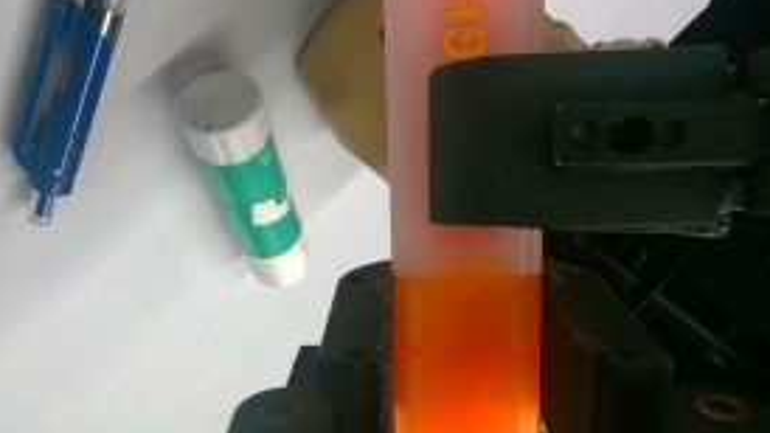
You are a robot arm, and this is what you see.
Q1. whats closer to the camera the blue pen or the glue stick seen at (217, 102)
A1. The blue pen.

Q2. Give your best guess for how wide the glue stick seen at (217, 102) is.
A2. 1 in.

